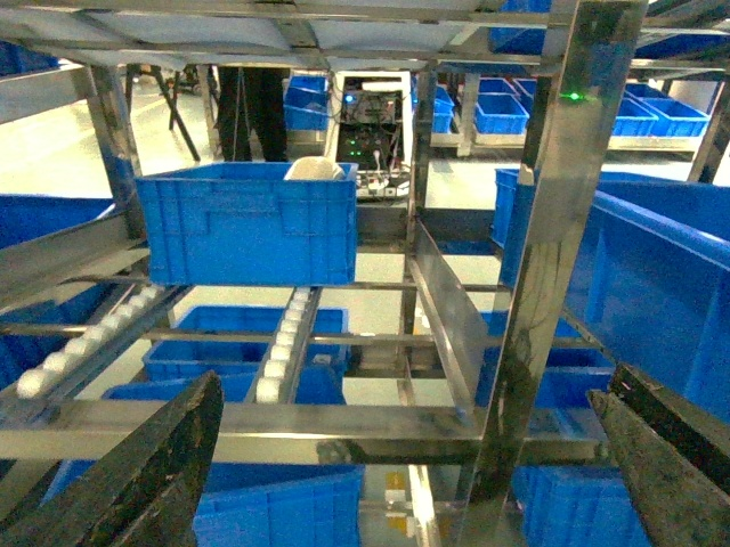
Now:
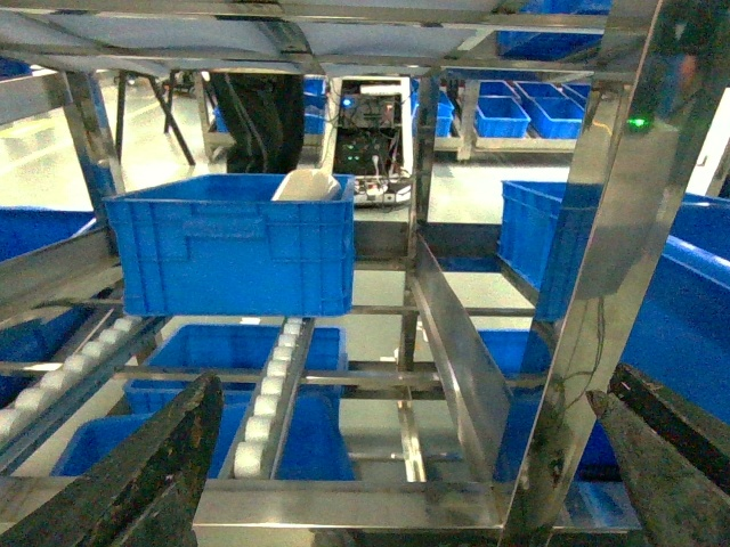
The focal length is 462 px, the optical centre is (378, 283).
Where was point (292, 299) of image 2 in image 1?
[301, 269]
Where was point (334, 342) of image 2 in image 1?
[338, 322]
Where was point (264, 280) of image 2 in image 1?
[276, 252]
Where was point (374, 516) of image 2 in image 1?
[375, 431]
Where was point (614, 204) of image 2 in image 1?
[554, 161]
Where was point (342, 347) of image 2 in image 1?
[345, 325]
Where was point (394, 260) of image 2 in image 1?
[394, 243]
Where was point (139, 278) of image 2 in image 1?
[164, 250]
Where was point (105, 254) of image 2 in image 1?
[124, 237]
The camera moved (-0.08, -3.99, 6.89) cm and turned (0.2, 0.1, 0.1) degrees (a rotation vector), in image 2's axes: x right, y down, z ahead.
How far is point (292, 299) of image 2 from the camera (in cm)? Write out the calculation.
Match in image 1: (301, 269)
Lens distortion: small
Without the rotation = (301, 269) rotated by (-0.2, -0.1, -0.1) degrees = (300, 271)
Parallax in y = 271 - 299 = -28 px
Pixels from centre = 271 - 283 = -12 px
Depth = (focal length × move down - pixels from centre × move ahead) / parallax = (462 × (-3.99) - (-12) × 6.89) / (-28) = (-1843.38 - (-82.68)) / (-28) = -1760.7 / (-28) = 62.9 cm
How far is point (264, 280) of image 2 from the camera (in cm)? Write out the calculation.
Match in image 1: (276, 252)
Lens distortion: small
Without the rotation = (276, 252) rotated by (-0.2, -0.1, -0.1) degrees = (275, 254)
Parallax in y = 254 - 280 = -26 px
Pixels from centre = 254 - 283 = -29 px
Depth = (focal length × move down - pixels from centre × move ahead) / parallax = (462 × (-3.99) - (-29) × 6.89) / (-26) = (-1843.38 - (-199.81)) / (-26) = -1643.57 / (-26) = 63.2 cm
